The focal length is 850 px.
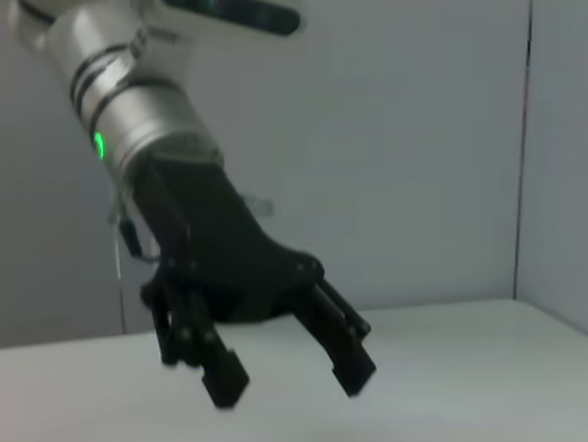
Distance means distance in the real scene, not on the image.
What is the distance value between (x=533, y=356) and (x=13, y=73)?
570mm

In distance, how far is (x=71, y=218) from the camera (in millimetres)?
925

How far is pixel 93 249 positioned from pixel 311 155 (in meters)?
0.269

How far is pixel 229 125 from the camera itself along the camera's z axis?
2.724 ft

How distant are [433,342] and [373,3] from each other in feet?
1.097

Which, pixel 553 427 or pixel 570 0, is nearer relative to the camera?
pixel 553 427

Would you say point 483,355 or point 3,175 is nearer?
point 483,355

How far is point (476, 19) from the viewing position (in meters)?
0.864

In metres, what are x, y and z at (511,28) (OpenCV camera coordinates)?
(0.225, -0.199, 0.875)

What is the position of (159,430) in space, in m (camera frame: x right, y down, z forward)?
(-0.095, 0.148, 0.612)

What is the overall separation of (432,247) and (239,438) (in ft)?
1.255

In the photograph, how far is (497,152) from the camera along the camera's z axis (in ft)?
2.950

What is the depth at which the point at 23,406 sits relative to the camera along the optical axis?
0.664 metres

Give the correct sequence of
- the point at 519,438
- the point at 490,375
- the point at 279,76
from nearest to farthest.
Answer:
the point at 519,438 < the point at 490,375 < the point at 279,76

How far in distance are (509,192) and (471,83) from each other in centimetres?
12.7

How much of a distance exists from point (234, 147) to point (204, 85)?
6.4 centimetres

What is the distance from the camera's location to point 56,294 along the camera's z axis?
36.70 inches

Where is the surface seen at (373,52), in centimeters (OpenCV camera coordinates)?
(7.9, -16.7, 84.7)

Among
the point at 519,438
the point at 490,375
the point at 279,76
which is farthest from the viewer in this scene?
the point at 279,76

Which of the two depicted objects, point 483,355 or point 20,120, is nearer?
point 483,355

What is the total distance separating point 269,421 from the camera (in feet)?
2.031

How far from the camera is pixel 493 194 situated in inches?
35.75

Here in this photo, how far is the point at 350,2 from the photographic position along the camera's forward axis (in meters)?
0.832
